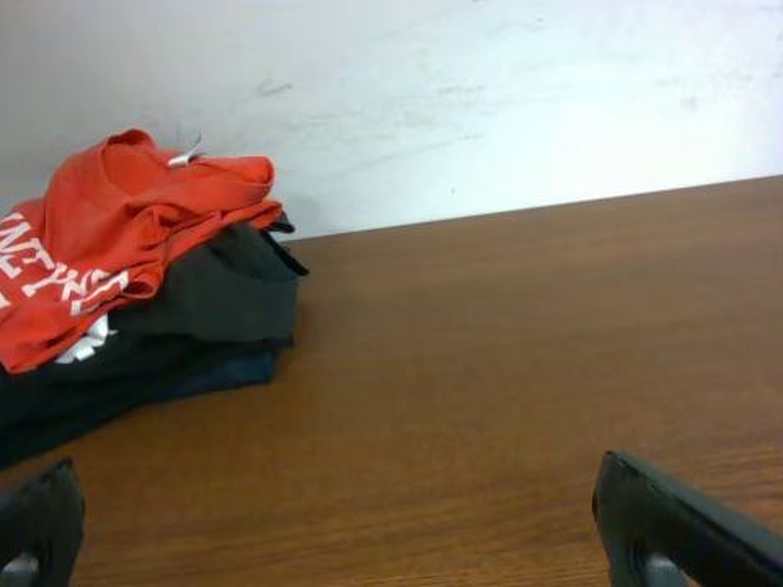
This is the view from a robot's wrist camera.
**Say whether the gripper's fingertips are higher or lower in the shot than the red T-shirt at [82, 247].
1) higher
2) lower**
2) lower

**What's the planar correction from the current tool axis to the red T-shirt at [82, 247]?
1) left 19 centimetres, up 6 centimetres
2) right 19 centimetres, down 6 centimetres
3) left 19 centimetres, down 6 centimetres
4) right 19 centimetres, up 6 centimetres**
3) left 19 centimetres, down 6 centimetres

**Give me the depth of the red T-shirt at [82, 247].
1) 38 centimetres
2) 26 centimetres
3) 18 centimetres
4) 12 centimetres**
1) 38 centimetres

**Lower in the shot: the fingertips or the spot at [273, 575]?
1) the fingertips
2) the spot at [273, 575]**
2) the spot at [273, 575]

